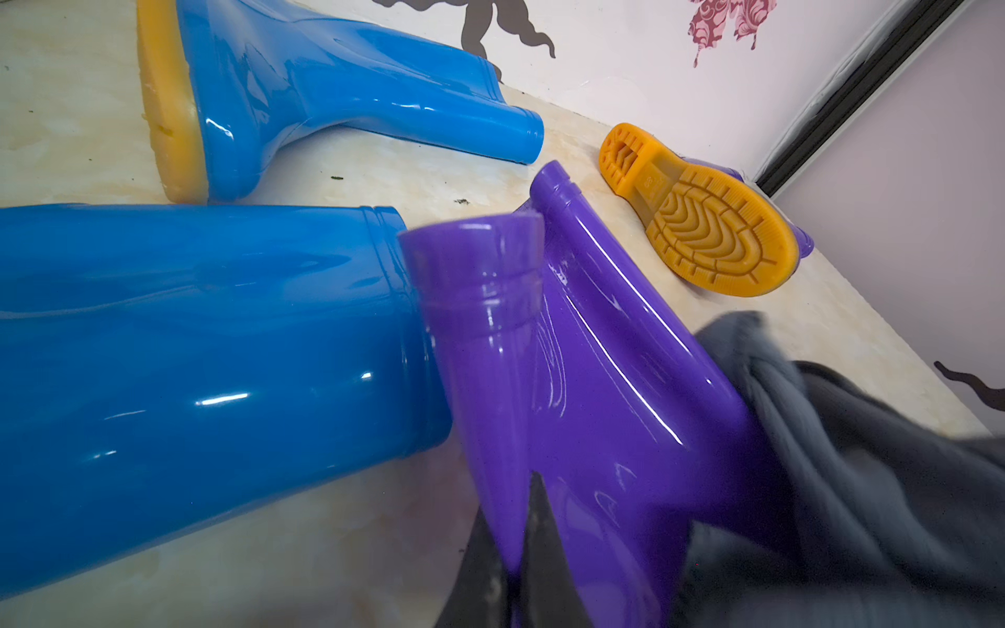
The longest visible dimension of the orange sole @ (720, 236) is 22.4 cm.
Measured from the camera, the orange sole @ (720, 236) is 29.2 cm away.
